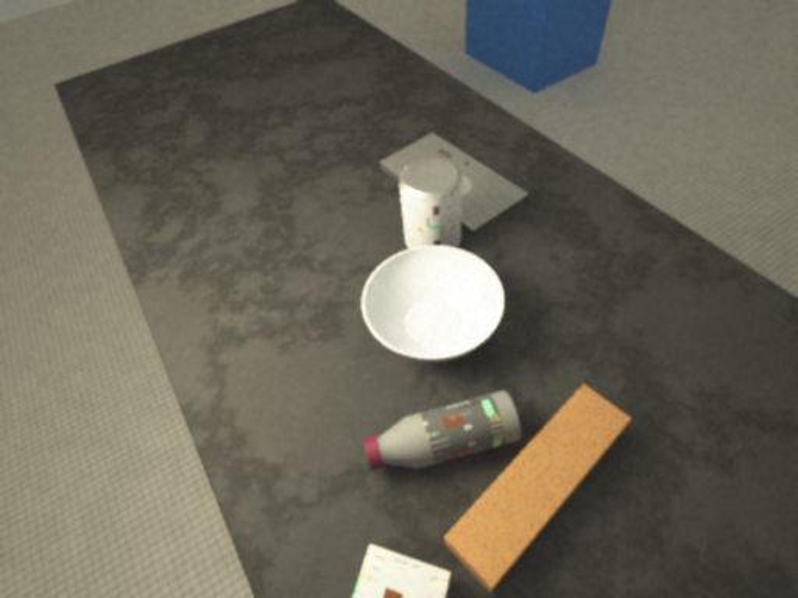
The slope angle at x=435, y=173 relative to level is 0°.
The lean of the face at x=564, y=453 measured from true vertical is 90°.
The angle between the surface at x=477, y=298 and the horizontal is 42°.
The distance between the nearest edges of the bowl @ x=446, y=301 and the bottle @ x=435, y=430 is 0.045 metres.
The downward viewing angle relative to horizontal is 52°.
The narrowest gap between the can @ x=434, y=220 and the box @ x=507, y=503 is 0.240 metres.
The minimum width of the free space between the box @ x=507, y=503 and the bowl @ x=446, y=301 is 0.099 metres.
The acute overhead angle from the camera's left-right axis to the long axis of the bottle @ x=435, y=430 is 14°.
